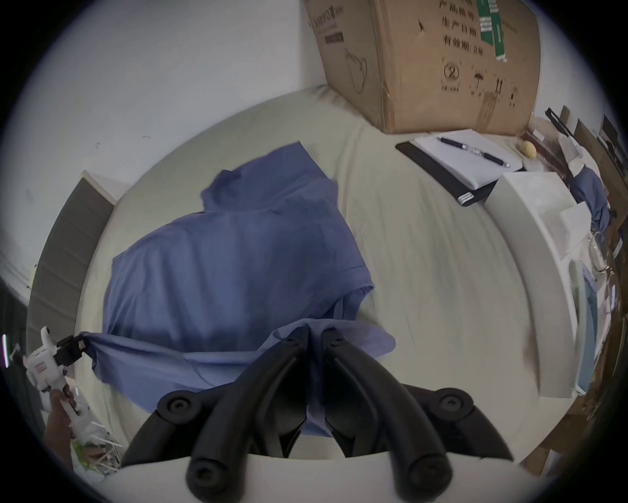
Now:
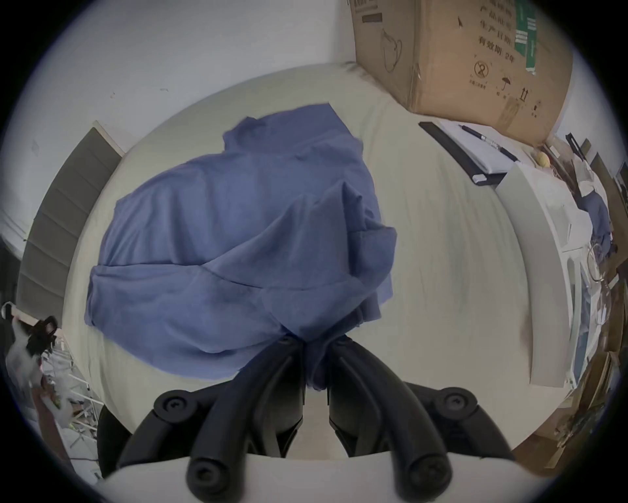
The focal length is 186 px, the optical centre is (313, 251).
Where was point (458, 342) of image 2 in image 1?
[453, 379]
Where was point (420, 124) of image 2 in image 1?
[397, 146]
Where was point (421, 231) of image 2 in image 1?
[406, 276]
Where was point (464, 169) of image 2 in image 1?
[449, 190]
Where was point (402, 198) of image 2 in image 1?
[383, 242]
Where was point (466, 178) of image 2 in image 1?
[451, 201]
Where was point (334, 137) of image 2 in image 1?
[309, 183]
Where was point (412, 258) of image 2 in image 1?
[398, 307]
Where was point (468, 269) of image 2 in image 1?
[459, 305]
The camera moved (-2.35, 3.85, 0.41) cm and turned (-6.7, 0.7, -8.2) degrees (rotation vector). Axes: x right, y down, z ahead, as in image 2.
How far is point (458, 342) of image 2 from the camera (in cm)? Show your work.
Same point in image 1: (453, 379)
Lens distortion: too large to triangulate
Depth by eye ≈ 12.5 cm
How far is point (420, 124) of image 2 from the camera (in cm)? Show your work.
Same point in image 1: (397, 146)
Lens distortion: too large to triangulate
Depth by eye ≈ 25.0 cm
